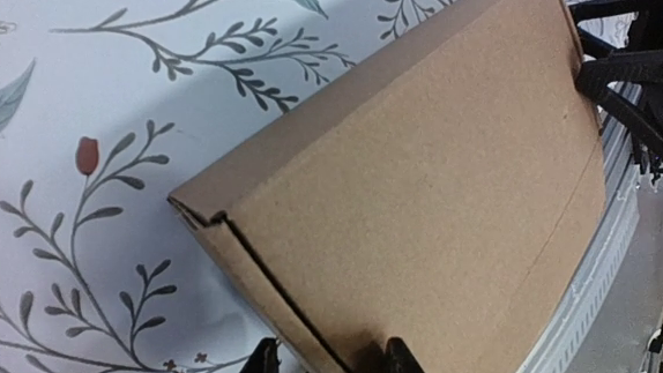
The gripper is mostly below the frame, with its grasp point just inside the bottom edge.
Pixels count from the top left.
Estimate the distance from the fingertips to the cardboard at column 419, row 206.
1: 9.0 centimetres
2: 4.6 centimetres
2: 4.6 centimetres
